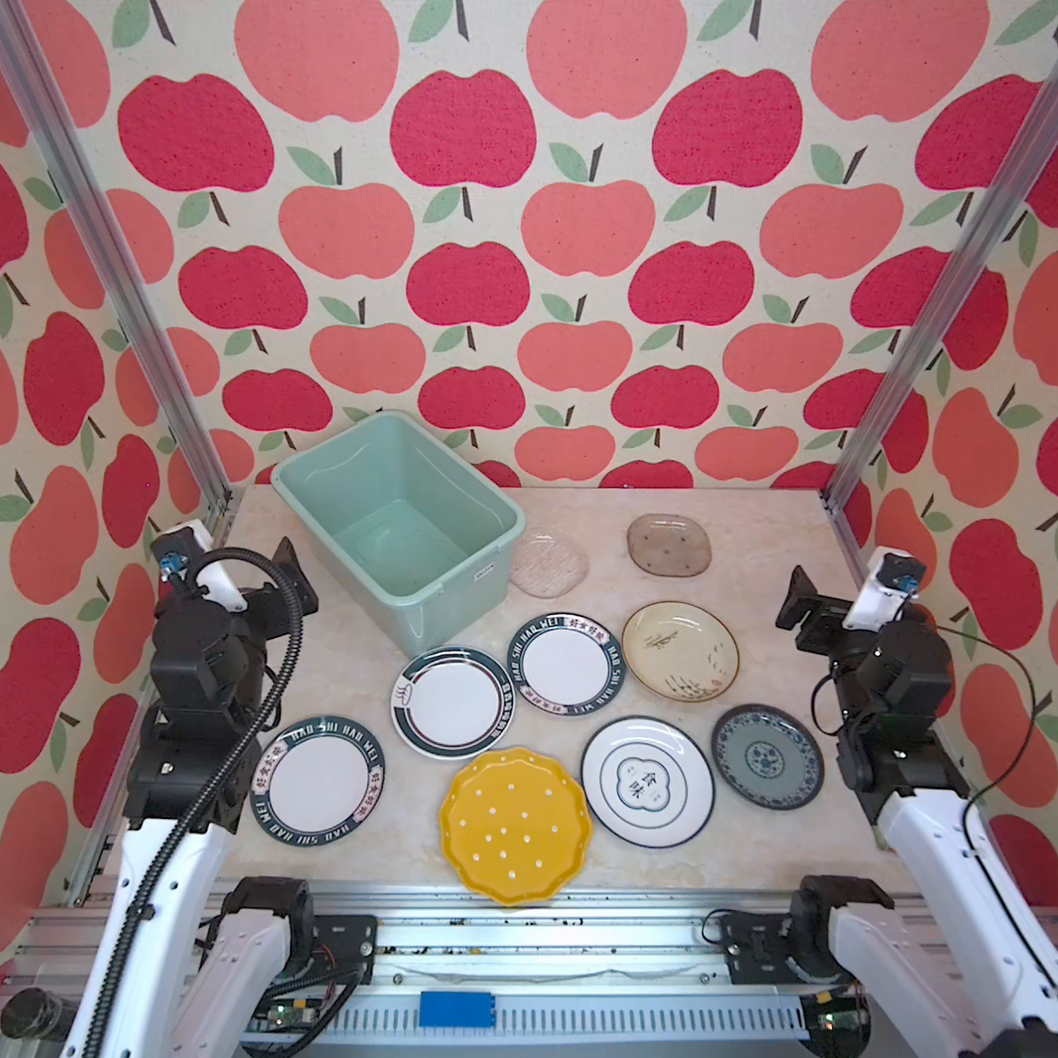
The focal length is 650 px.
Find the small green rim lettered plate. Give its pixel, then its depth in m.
(562, 663), 1.012 m
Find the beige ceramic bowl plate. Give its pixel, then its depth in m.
(674, 650), 1.014 m
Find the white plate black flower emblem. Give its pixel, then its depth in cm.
(645, 780), 87.8 cm
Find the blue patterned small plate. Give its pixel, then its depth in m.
(767, 755), 0.901 m
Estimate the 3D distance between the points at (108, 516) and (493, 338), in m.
0.632
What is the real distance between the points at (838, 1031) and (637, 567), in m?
0.655
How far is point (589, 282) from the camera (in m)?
0.975
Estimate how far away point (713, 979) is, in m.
0.739
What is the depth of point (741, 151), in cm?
84.5
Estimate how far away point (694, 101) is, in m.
0.804
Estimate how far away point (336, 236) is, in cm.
91.5
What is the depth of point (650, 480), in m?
1.243
